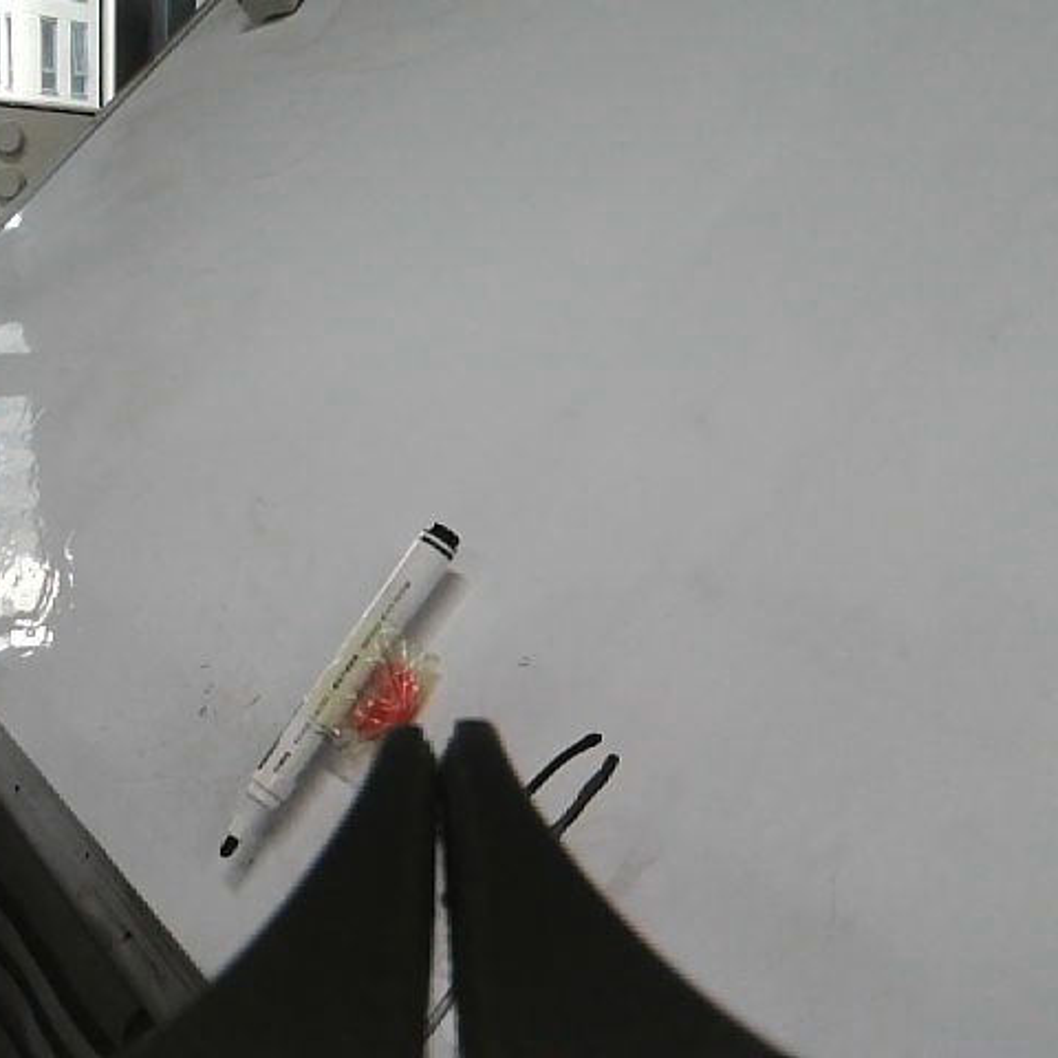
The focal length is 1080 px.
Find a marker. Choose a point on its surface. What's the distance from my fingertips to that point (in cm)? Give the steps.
Where the fingertips would meet: pixel (445, 799), depth ≈ 11.7 cm
Marker: pixel (422, 567), depth ≈ 42.0 cm
Forward = object depth - fingertip depth = 42.0 - 11.7 = 30.3 cm
Right of the fingertips ≈ -0.7 cm
Down from the fingertips ≈ -0.8 cm
Total distance = sqrt(forward^2 + right^2 + down^2) = sqrt(30.3^2 + (-0.7)^2 + (-0.8)^2) = 30.3 cm
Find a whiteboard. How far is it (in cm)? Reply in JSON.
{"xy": [726, 309], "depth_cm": 41.7}
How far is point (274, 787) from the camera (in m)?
0.394
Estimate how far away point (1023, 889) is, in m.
0.260
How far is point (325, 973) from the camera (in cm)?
6.9
